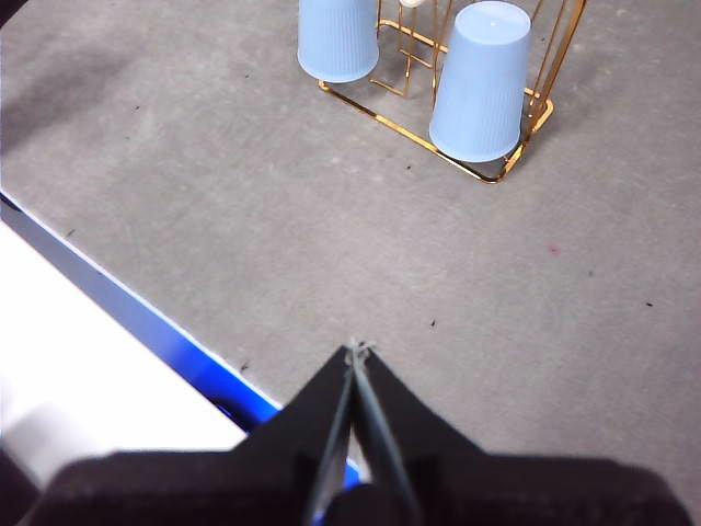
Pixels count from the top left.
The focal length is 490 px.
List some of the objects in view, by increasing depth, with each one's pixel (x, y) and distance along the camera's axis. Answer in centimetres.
- light blue cup: [477, 116]; 40.9 cm
- light blue cup: [337, 41]; 43.4 cm
- gold wire cup rack: [554, 23]; 58.1 cm

